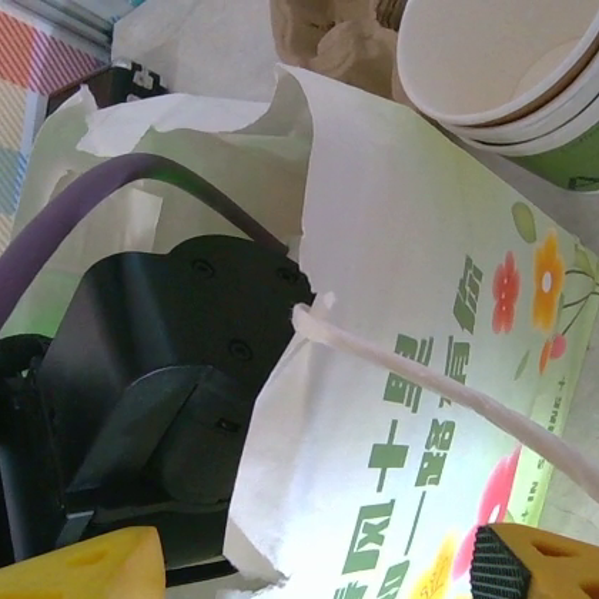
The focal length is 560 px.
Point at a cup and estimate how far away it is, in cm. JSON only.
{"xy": [482, 63], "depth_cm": 26.9}
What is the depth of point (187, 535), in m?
0.175
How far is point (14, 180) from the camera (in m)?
0.744
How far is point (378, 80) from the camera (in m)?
0.386
